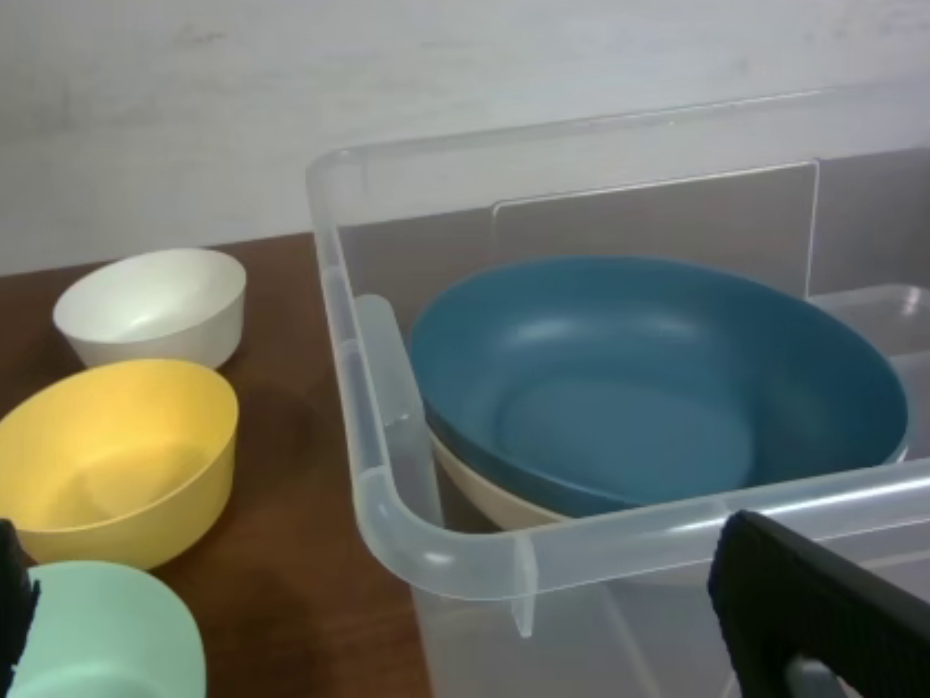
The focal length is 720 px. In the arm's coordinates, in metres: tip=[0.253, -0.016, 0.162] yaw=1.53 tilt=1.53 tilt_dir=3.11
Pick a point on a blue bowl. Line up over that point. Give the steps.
Blue bowl: pixel (634, 380)
Going straight down, the gripper lands: below the image
Offset right in the image ~ 0.117 m
Offset up in the image ~ 0.235 m
Image right, in the arm's axes = (cos(yaw), sin(yaw)) = (cos(1.53), sin(1.53)) = (0.041, 0.999)
Image up, in the arm's axes = (-sin(yaw), cos(yaw)) = (-0.999, 0.041)
Move = offset right * image right + offset up * image up = 0.117 * (0.041, 0.999) + 0.235 * (-0.999, 0.041) = (-0.230, 0.127) m
Goal = tip + move = (0.253, -0.016) + (-0.230, 0.127) = (0.023, 0.111) m
Length of the move = sqrt((-0.230)**2 + 0.127**2) = 0.263 m
Lined up before the move (within 0.02 m)? 0.263 >= 0.02, so no
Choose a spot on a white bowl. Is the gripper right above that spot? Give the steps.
White bowl: pixel (151, 306)
Going straight down, the gripper lands: below the image
Offset right in the image ~ -0.173 m
Offset up in the image ~ 0.367 m
Image right, in the arm's axes = (cos(yaw), sin(yaw)) = (cos(1.53), sin(1.53)) = (0.041, 0.999)
Image up, in the arm's axes = (-sin(yaw), cos(yaw)) = (-0.999, 0.041)
Move = offset right * image right + offset up * image up = -0.173 * (0.041, 0.999) + 0.367 * (-0.999, 0.041) = (-0.374, -0.158) m
Goal = tip + move = (0.253, -0.016) + (-0.374, -0.158) = (-0.121, -0.174) m
Length of the move = sqrt((-0.374)**2 + (-0.158)**2) = 0.406 m
Lined up (within 0.02 m)? 0.406 >= 0.02, so no
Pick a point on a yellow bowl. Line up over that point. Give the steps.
Yellow bowl: pixel (102, 464)
Going straight down, the gripper lands: below the image
Offset right in the image ~ -0.159 m
Offset up in the image ~ 0.219 m
Image right, in the arm's axes = (cos(yaw), sin(yaw)) = (cos(1.53), sin(1.53)) = (0.041, 0.999)
Image up, in the arm's axes = (-sin(yaw), cos(yaw)) = (-0.999, 0.041)
Move = offset right * image right + offset up * image up = -0.159 * (0.041, 0.999) + 0.219 * (-0.999, 0.041) = (-0.225, -0.150) m
Goal = tip + move = (0.253, -0.016) + (-0.225, -0.150) = (0.028, -0.166) m
Length of the move = sqrt((-0.225)**2 + (-0.150)**2) = 0.270 m
Lined up before the move (within 0.02 m)? 0.270 >= 0.02, so no
